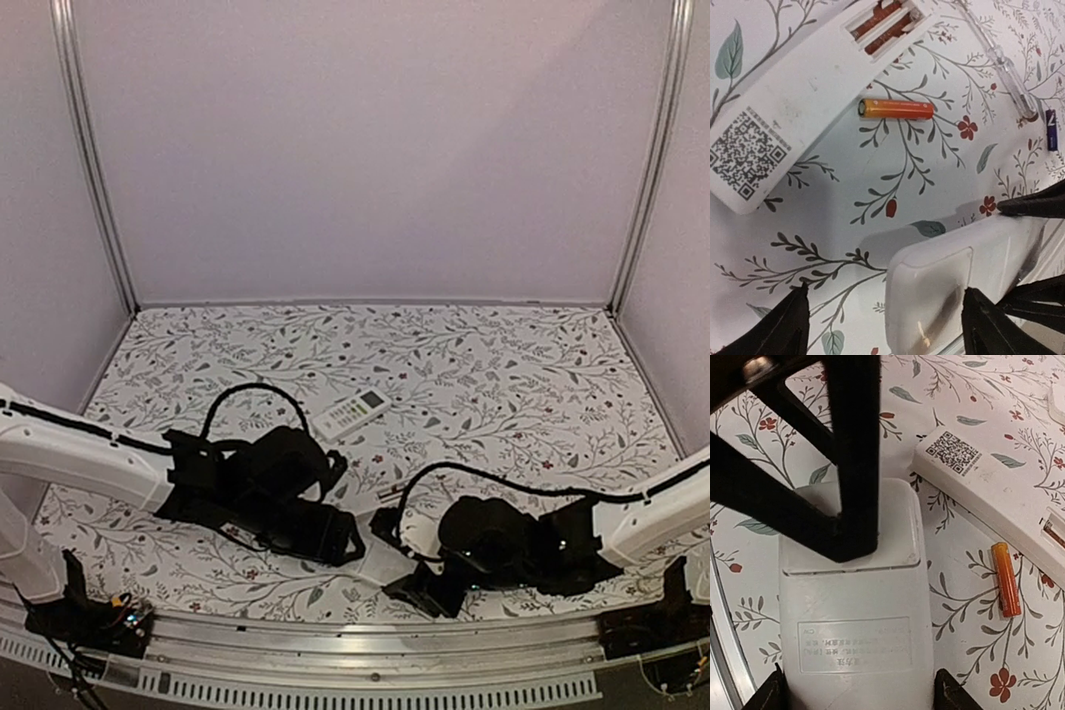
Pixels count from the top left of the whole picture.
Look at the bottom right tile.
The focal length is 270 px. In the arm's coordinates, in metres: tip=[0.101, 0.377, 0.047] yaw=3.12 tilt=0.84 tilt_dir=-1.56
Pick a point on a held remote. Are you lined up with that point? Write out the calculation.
Held remote: at (856, 619)
Where the gripper would land if lowered vertically: (861, 684)
Offset right in the picture: about 0.001 m
Offset up in the picture: about 0.023 m
Picture right, in the arm's axes = (cos(yaw), sin(yaw)) = (cos(3.12), sin(3.12)) = (-1.000, 0.022)
Picture up, in the arm's axes = (-sin(yaw), cos(yaw)) = (-0.022, -1.000)
Move = offset right * picture right + offset up * picture up = 0.001 * (-1.000, 0.022) + 0.023 * (-0.022, -1.000) = (-0.002, -0.023) m
New position = tip + move = (0.101, 0.377) + (-0.002, -0.023) = (0.099, 0.354) m
Length of the move = sqrt((-0.002)^2 + (-0.023)^2) = 0.023 m
Lined up (within 0.02 m)? 0.023 >= 0.02, so no
